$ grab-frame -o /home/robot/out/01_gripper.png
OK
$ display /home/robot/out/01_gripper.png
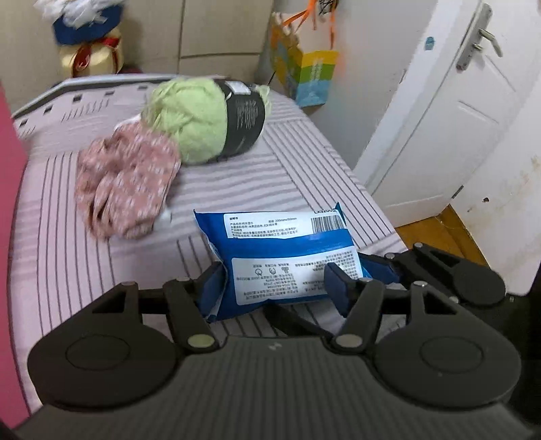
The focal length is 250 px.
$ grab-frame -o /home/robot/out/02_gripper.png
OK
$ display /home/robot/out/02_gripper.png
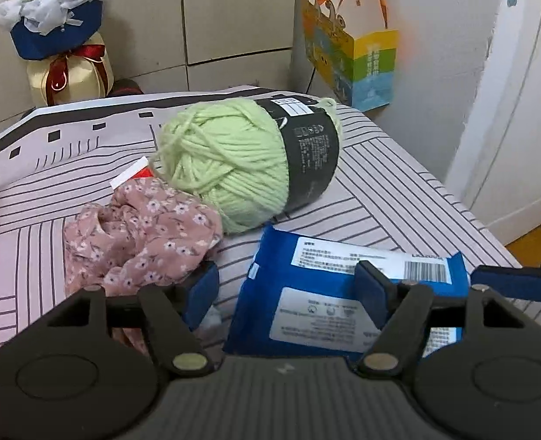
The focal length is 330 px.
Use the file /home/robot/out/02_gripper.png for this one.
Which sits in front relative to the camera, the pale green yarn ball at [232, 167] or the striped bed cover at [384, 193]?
the pale green yarn ball
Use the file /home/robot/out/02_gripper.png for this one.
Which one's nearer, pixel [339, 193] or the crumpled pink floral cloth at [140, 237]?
the crumpled pink floral cloth at [140, 237]
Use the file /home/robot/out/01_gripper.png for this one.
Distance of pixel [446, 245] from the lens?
about 1.240 meters
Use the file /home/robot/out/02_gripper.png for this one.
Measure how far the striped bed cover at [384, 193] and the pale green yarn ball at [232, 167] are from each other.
about 0.143 meters
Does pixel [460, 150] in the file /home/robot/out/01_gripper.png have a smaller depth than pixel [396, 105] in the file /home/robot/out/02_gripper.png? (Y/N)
N
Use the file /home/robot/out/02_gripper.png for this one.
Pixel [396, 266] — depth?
about 0.170 meters
